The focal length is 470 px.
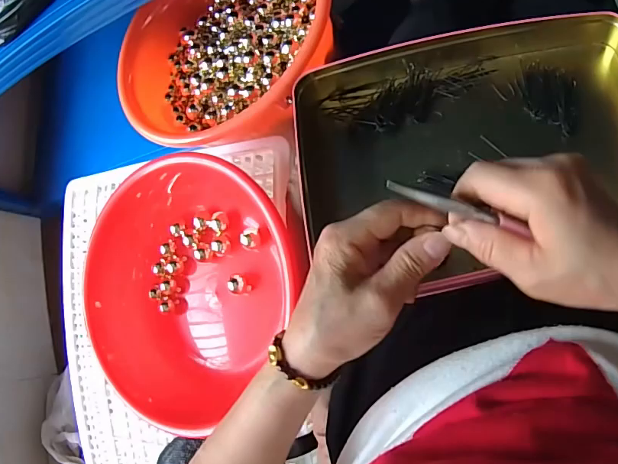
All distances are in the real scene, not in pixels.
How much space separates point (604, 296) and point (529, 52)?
0.936 feet

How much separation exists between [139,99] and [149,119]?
4.7 centimetres

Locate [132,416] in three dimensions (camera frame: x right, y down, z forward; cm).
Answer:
(-30.5, 28.8, 69.0)

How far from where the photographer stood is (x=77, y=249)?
757mm

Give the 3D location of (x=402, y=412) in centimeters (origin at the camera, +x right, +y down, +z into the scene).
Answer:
(5.7, 11.8, 28.6)

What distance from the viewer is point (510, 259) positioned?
213 millimetres

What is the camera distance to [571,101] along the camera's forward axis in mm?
347

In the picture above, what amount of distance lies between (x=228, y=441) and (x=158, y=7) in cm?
70.7

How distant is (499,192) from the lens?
8.24 inches

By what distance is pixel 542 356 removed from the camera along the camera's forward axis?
247 millimetres

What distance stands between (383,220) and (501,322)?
0.116 meters

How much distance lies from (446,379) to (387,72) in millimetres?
284

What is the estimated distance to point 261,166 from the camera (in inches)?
25.34

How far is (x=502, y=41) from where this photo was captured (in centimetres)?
39.0

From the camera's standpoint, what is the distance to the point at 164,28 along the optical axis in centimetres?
74.2

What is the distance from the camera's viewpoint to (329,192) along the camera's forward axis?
40.9 cm

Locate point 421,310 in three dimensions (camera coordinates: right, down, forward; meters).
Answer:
(0.083, 0.059, 0.342)
